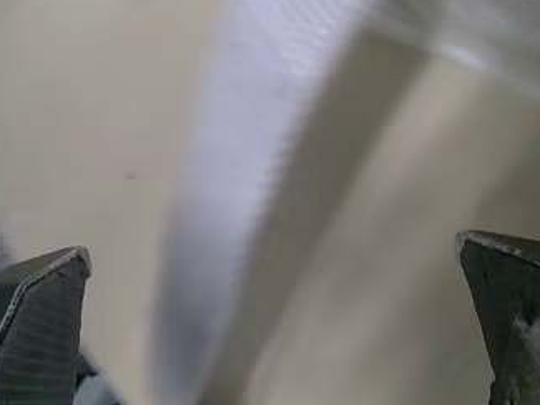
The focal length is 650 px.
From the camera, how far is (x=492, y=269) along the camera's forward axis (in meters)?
0.09

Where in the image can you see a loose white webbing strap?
(263, 108)

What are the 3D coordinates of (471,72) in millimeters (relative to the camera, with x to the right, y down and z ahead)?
(37, -24, 123)

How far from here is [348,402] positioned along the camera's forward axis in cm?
12.7

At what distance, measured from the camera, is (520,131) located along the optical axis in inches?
4.64

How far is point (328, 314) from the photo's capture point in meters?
0.13

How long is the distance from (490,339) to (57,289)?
0.202 ft

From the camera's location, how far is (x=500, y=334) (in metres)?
0.09

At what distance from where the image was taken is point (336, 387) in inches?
5.11

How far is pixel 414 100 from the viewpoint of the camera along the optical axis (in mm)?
131

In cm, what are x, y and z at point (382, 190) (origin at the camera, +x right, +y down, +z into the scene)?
(2.2, -0.2, 13.1)

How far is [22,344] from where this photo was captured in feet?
0.24
